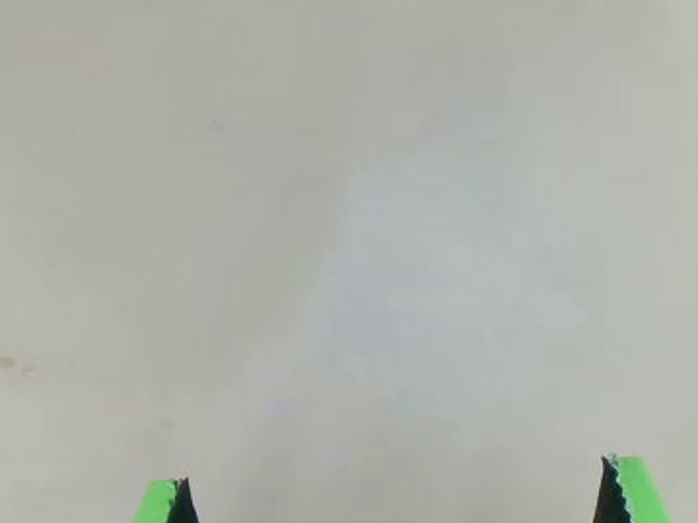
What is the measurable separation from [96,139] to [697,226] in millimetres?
315

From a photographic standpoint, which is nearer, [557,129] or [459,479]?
[459,479]

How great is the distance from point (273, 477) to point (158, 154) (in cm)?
17.1

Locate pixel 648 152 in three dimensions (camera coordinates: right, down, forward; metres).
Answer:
(0.152, -0.057, 0.336)

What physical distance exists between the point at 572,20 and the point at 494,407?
209mm

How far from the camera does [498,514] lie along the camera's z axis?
0.305 m

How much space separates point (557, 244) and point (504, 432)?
9.4cm

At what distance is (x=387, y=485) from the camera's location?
12.24 inches

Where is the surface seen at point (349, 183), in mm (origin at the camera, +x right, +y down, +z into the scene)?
(0, -38, 342)

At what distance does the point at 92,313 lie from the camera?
0.336 metres

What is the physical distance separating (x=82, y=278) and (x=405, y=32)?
8.22 inches

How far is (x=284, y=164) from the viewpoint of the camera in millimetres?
346

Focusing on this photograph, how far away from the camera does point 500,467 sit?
0.309 metres

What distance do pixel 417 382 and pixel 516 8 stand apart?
20.4 cm

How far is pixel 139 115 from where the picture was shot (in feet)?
1.173

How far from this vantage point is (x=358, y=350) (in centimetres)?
32.5

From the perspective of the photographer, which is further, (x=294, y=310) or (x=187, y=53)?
(x=187, y=53)

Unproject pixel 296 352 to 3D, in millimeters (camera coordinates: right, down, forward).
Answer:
(-25, 42, 326)

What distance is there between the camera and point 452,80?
350mm

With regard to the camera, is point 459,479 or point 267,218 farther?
point 267,218

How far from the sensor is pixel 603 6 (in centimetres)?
35.5
